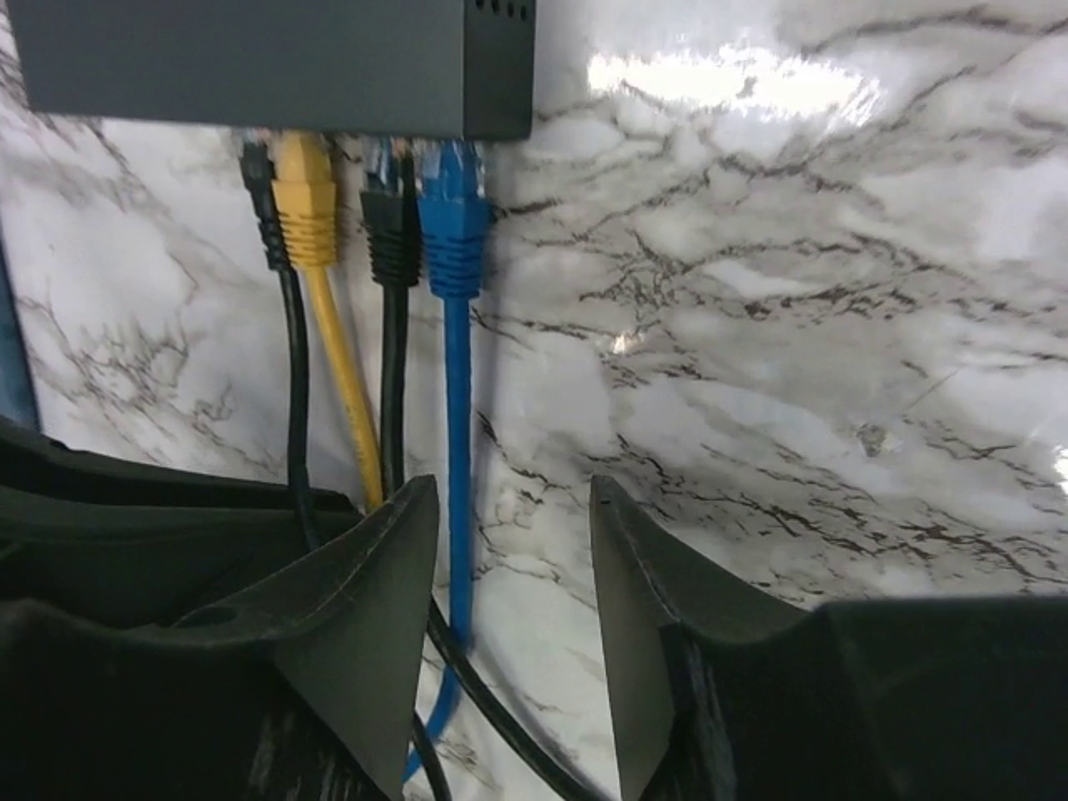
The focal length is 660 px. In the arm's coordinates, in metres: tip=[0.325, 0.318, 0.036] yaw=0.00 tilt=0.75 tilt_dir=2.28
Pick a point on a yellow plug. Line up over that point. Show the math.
Yellow plug: pixel (306, 192)
Going straight down, the gripper lands at: (556, 459)
Gap right in the image ~ -0.060 m
Gap up in the image ~ 0.065 m
Image right, in the arm's axes = (cos(yaw), sin(yaw)) = (cos(0.00), sin(0.00)) = (1.000, 0.000)
Image up, in the arm's axes = (-sin(yaw), cos(yaw)) = (0.000, 1.000)
Move = gap right * image right + gap up * image up = -0.060 * (1.000, 0.000) + 0.065 * (0.000, 1.000) = (-0.060, 0.065) m
Target = tip + move = (0.325, 0.318) + (-0.060, 0.065) = (0.265, 0.383) m
Distance to move = sqrt((-0.060)**2 + 0.065**2) = 0.088 m
Lined up before moving (within 0.02 m)? 0.088 >= 0.02, so no
